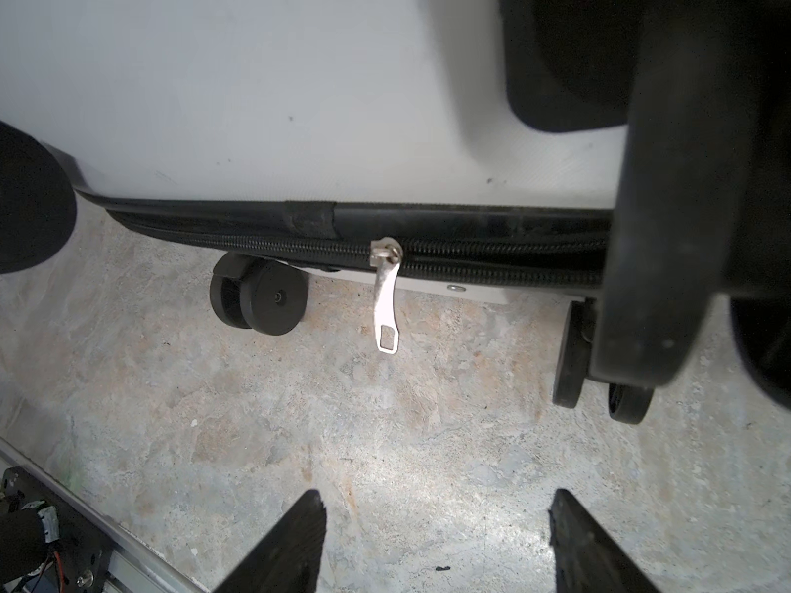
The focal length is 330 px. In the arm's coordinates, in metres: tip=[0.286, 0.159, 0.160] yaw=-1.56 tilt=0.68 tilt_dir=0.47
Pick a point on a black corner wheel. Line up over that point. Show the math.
Black corner wheel: pixel (256, 289)
Where the gripper would land: (497, 422)
Offset right in the image ≈ -0.163 m
Offset up in the image ≈ 0.090 m
Image right, in the arm's axes = (cos(yaw), sin(yaw)) = (cos(-1.56), sin(-1.56)) = (0.011, -1.000)
Image up, in the arm's axes = (-sin(yaw), cos(yaw)) = (1.000, 0.011)
Move = offset right * image right + offset up * image up = -0.163 * (0.011, -1.000) + 0.090 * (1.000, 0.011) = (0.088, 0.164) m
Target = tip + move = (0.286, 0.159) + (0.088, 0.164) = (0.374, 0.323) m
Distance to move = sqrt(0.088^2 + 0.164^2) = 0.186 m
Lined up before the move (within 0.02 m)? 0.186 >= 0.02, so no
